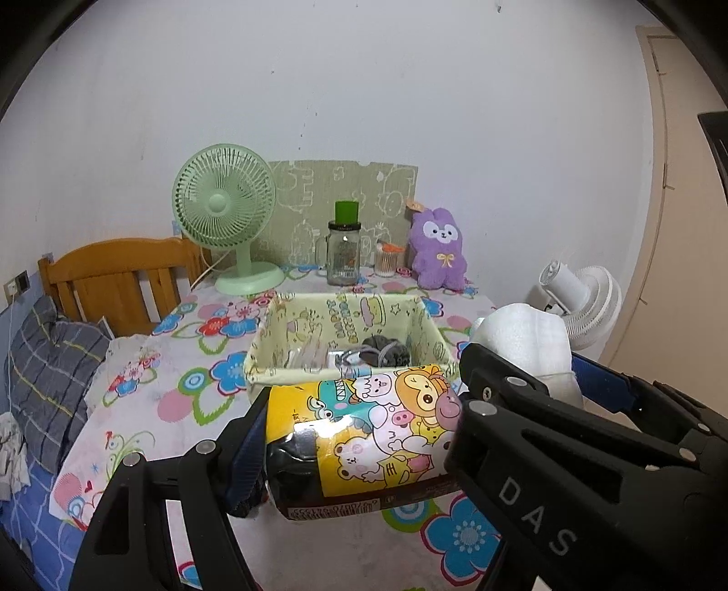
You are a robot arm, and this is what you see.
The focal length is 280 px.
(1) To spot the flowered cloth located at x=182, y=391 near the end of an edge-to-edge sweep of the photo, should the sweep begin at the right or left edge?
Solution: right
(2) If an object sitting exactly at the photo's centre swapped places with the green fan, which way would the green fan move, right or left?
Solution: right
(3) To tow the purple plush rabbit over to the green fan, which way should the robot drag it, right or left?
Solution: left
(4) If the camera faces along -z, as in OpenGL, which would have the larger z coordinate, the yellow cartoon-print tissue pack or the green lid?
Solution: the yellow cartoon-print tissue pack
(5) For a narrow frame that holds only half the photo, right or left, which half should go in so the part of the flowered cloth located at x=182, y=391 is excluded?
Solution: right
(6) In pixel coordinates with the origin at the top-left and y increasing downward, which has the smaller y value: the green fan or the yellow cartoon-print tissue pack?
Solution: the green fan
